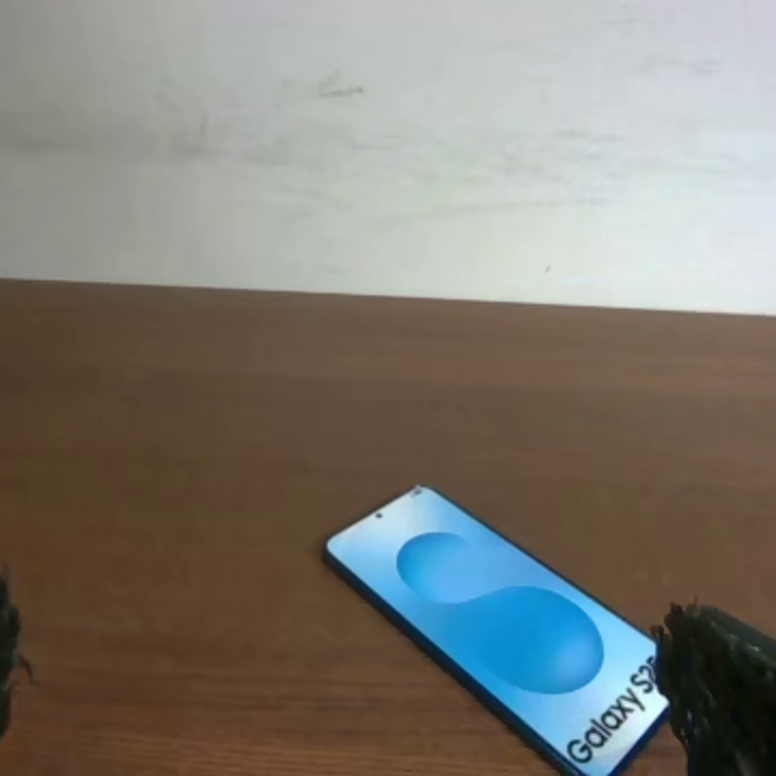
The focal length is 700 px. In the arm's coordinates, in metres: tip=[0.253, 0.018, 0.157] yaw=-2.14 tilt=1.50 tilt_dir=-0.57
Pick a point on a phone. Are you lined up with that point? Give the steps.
Phone: pixel (531, 643)
Spot straight below the gripper: below the picture
Error right in the picture ≈ 0.080 m
Error up in the picture ≈ 0.135 m
Picture right, in the arm's axes = (cos(yaw), sin(yaw)) = (cos(-2.14), sin(-2.14)) = (-0.539, -0.842)
Picture up, in the arm's axes = (-sin(yaw), cos(yaw)) = (0.842, -0.539)
Move = error right × picture right + error up × picture up = 0.080 × (-0.539, -0.842) + 0.135 × (0.842, -0.539) = (0.071, -0.140) m
New position = tip + move = (0.253, 0.018) + (0.071, -0.140) = (0.324, -0.122) m
Length of the move = √(0.071² + (-0.140)²) = 0.157 m
Lined up (within 0.02 m)? 0.157 ≥ 0.02, so no
